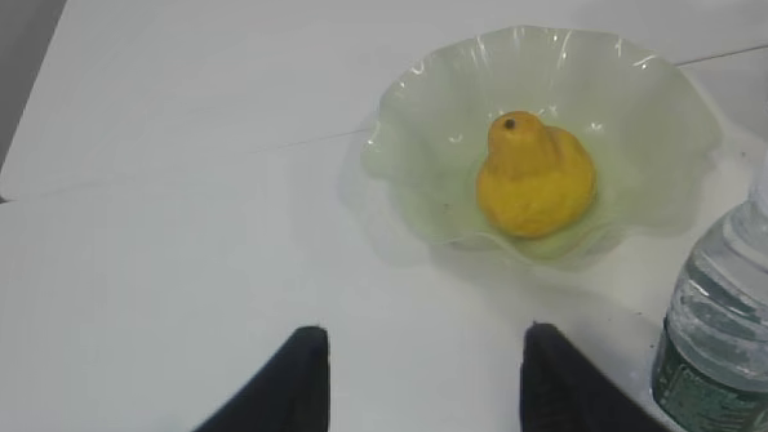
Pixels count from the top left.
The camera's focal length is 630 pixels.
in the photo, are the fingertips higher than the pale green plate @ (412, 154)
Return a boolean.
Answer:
False
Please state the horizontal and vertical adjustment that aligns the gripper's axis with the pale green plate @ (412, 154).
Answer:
0.5 cm to the left / 5.5 cm down
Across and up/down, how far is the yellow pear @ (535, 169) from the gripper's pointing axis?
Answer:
6.8 cm to the right / 4.2 cm down
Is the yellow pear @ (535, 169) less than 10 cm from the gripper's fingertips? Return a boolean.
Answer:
False
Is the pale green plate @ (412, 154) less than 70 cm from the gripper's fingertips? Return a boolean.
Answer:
True
